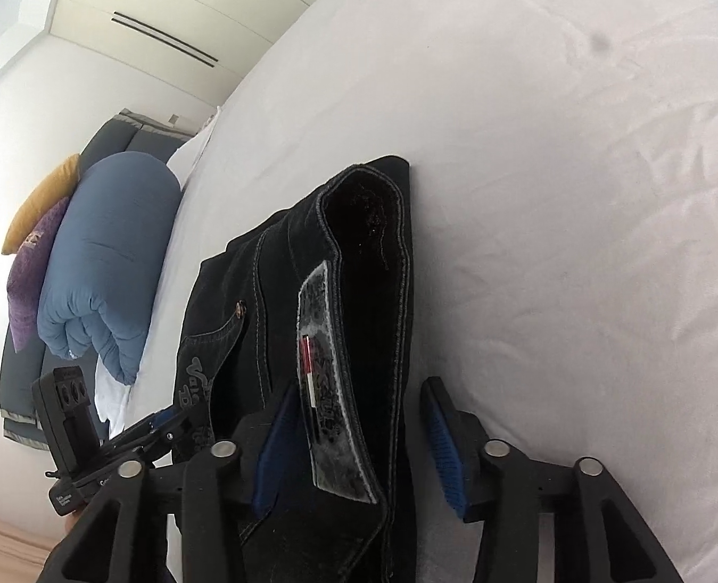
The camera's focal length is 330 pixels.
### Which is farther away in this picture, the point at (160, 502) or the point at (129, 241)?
The point at (129, 241)

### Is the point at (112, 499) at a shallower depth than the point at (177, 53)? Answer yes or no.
Yes

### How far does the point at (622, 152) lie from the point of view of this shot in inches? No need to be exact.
Roughly 3 in

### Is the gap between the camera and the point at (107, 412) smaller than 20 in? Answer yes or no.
No

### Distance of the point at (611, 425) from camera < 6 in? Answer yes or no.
Yes

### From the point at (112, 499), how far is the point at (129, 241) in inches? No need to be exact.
Roughly 43 in

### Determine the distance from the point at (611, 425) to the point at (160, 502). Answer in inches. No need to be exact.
Roughly 5 in

